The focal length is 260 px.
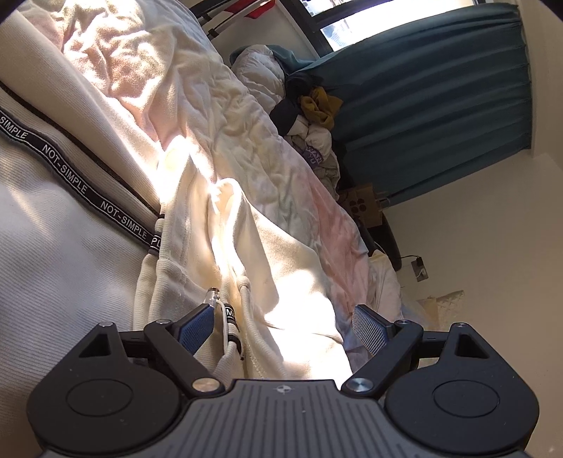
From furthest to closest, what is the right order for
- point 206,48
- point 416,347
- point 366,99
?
point 366,99 > point 206,48 > point 416,347

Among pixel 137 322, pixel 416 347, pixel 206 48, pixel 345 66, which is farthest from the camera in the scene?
pixel 345 66

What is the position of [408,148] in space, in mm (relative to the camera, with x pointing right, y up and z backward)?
(901, 717, -1686)

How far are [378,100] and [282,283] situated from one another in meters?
1.562

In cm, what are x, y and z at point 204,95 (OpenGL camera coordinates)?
(-12.6, 23.3, -34.4)

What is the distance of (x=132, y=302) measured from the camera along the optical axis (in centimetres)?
13.8

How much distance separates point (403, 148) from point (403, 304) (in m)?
1.185

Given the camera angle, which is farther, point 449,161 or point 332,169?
point 449,161

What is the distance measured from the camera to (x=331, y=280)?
1.897 feet

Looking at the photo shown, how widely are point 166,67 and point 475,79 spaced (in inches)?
76.93

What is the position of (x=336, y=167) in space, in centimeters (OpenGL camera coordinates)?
(26.0, 40.3, -128.6)

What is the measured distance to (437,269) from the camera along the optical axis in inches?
63.85

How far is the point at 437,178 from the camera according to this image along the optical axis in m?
1.879

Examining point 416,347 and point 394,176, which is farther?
point 394,176

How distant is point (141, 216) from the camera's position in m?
0.162

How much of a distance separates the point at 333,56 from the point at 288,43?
29.1 cm

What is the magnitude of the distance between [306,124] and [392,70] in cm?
71.9

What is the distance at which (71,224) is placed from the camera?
0.112 meters

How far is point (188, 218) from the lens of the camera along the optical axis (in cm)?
19.6

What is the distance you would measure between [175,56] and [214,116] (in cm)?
11.8

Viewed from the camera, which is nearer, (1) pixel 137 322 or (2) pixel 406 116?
(1) pixel 137 322

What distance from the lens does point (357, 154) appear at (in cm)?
172.7

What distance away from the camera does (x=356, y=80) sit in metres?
1.258
